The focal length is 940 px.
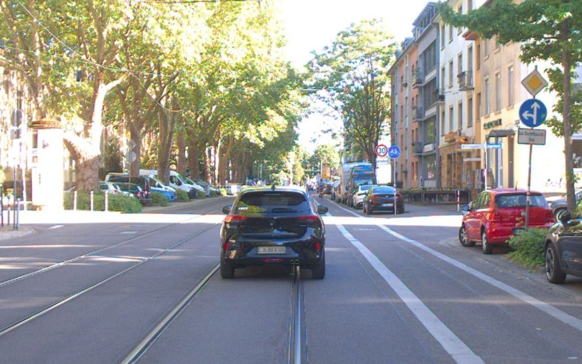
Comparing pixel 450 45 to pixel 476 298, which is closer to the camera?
pixel 476 298

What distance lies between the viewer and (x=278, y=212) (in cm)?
1436

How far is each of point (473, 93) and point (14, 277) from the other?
45.3 m

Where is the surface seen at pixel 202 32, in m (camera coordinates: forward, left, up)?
(46.19, 4.32, 7.01)

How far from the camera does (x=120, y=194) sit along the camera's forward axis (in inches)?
2042

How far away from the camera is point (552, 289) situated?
14723mm

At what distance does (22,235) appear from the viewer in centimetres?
2966

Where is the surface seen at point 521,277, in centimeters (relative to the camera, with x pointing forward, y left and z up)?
(1676, -415, -164)

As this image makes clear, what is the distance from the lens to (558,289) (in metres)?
14.7

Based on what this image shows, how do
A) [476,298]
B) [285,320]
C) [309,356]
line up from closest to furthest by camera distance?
[309,356] → [285,320] → [476,298]

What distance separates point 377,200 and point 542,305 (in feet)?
113

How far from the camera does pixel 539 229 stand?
20887 millimetres

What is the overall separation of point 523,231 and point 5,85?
60.3m

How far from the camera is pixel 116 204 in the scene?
155 ft

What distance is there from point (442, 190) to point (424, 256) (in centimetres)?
4598

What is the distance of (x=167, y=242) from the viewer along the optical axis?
2550cm

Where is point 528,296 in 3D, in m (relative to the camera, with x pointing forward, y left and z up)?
(13.51, -3.45, -1.58)

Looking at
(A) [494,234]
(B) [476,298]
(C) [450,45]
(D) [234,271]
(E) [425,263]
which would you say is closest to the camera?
(B) [476,298]

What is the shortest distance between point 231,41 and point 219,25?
2.62 m

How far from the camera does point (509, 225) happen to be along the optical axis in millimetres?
21001

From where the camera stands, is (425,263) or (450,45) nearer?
(425,263)

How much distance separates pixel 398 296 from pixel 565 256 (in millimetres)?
3339

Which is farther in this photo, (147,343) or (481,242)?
(481,242)
